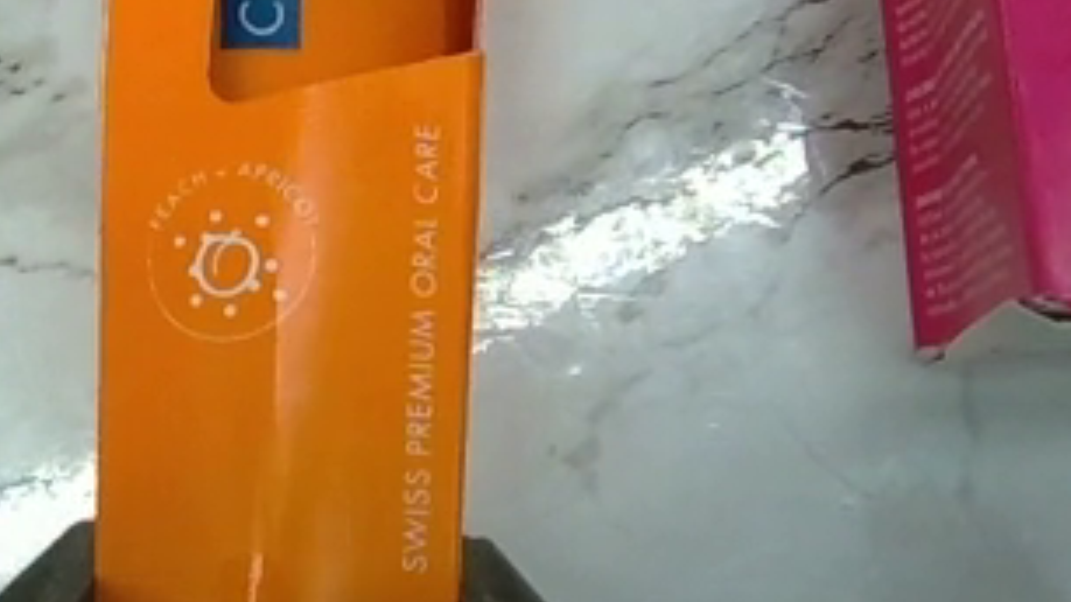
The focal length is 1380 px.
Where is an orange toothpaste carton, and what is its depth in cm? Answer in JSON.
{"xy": [295, 141], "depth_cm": 12.3}
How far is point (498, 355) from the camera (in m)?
0.158
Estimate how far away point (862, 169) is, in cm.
15.9
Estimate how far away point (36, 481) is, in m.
0.159
